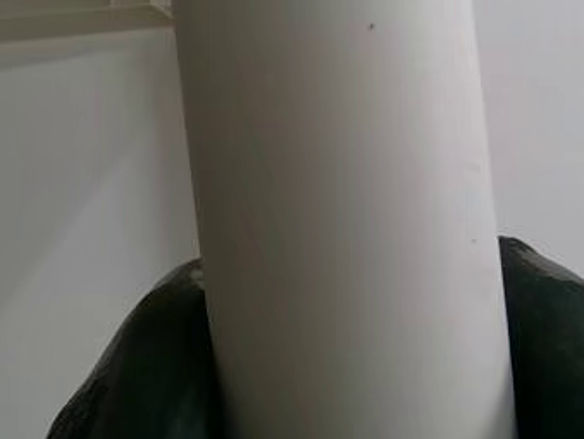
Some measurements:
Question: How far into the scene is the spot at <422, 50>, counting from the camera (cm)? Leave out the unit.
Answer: 6.5

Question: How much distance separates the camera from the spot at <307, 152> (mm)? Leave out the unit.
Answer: 64

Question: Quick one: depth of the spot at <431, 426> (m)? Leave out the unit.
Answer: 0.064

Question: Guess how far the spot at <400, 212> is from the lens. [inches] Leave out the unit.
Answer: 2.5

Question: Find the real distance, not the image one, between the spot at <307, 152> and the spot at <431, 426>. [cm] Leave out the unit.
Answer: 2.7

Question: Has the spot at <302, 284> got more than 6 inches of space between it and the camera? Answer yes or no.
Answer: no

